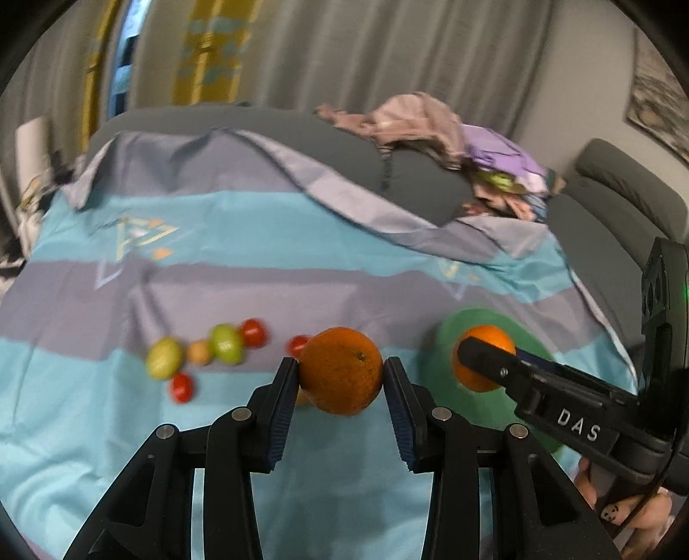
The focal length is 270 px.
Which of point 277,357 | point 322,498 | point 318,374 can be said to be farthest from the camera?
point 277,357

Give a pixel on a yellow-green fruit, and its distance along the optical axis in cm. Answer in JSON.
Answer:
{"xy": [164, 364], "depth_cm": 20.1}

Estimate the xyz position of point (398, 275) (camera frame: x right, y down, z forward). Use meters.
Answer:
(0.090, -0.033, 0.427)

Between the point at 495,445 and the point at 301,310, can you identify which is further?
the point at 301,310

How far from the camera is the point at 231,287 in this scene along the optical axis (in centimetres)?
29.2

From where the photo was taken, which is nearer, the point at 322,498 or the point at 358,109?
the point at 322,498

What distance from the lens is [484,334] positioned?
0.509 feet

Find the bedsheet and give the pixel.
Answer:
[108,431]

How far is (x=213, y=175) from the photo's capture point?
46.8 centimetres

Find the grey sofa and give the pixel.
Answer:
[603, 203]

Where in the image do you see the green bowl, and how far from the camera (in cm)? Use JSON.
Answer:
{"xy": [439, 366], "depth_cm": 23.4}

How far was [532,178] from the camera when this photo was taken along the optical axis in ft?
1.810

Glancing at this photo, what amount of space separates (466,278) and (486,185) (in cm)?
35.2

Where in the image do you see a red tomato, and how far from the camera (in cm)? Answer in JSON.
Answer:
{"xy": [254, 333], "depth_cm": 26.2}

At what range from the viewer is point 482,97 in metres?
0.902

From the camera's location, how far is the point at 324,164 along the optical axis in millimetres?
532

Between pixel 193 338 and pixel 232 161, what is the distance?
0.392m

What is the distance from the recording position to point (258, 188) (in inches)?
19.98

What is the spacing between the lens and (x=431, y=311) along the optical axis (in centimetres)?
38.5

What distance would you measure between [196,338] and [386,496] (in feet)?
0.802

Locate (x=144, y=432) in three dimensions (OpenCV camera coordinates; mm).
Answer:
(-172, 119, 160)

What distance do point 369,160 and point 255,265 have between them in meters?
0.394
